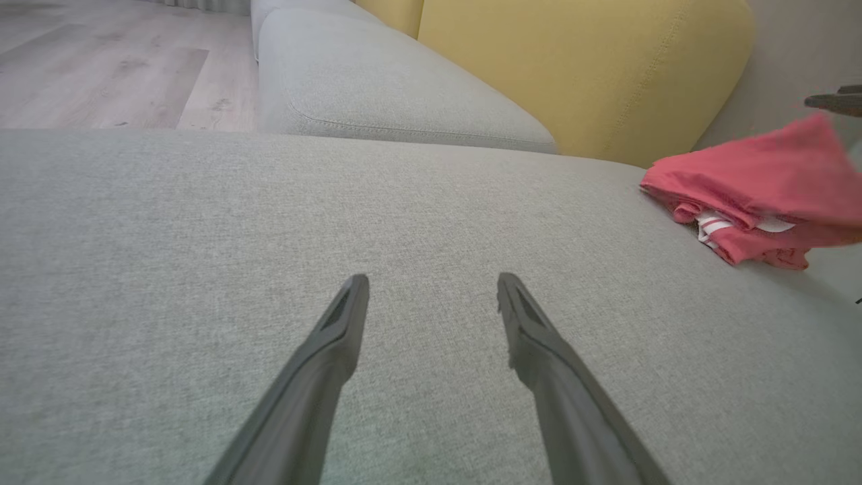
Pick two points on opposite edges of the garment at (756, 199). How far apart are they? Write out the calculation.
Actual size ≈ 14.4 cm
Opposite edges: (739, 140), (776, 266)
Size in pixels = √((776 - 739)² + (266 - 140)²) = 131 px
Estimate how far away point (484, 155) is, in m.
0.383
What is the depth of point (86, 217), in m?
0.166
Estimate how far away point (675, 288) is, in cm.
24.7
